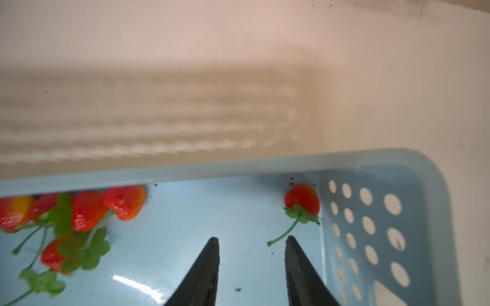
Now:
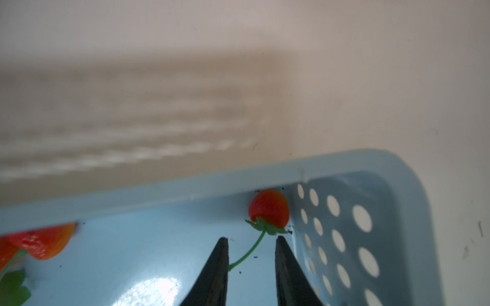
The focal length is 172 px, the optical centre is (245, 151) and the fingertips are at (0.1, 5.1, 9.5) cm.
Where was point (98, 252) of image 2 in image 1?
[161, 222]
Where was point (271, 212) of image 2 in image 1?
[305, 202]
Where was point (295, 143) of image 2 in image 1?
[329, 144]
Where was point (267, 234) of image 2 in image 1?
[299, 222]
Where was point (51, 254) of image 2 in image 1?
[130, 216]
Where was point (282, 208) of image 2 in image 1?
[314, 200]
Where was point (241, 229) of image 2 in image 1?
[277, 214]
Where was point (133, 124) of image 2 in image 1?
[182, 120]
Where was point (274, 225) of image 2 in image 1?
[309, 212]
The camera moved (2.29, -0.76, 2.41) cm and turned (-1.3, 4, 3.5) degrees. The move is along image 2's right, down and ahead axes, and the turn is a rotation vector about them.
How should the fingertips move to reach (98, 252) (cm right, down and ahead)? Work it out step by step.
Match in image 1: (161, 222)
Lens distortion: small
Without the rotation = (161, 222) rotated by (1.3, -4, -3.5) degrees = (151, 225)
Parallax in x = 151 - 98 = 53 px
Pixels from centre = 151 - 245 = -94 px
Depth = (focal length × move right - pixels from centre × move ahead) / parallax = (172 × 2.29 - (-94) × 2.41) / 53 = (393.88 - (-226.54)) / 53 = 620.42 / 53 = 11.7 cm
Right of the camera ≈ -10.1 cm
Down from the camera ≈ 6.4 cm
Offset = (right, down, depth) - fingertips = (-10.1, 6.4, 11.7) - (0.1, 5.1, 9.5) = (-10.2, 1.3, 2.2) cm
Between the fingers? no
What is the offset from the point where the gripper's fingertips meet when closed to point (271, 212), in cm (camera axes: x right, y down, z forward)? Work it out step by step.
Match in image 1: (305, 202)
Lens distortion: small
Without the rotation = (305, 202) rotated by (1.3, -4, -3.5) degrees = (294, 193)
Parallax in x = 294 - 271 = 23 px
Pixels from centre = 294 - 245 = 49 px
Depth = (focal length × move right - pixels from centre × move ahead) / parallax = (172 × 2.29 - 49 × 2.41) / 23 = (393.88 - 118.09) / 23 = 275.79 / 23 = 12.0 cm
Right of the camera ≈ 1.8 cm
Down from the camera ≈ 3.9 cm
Offset = (right, down, depth) - fingertips = (1.8, 3.9, 12.0) - (0.1, 5.1, 9.5) = (1.7, -1.2, 2.5) cm
Between the fingers? no
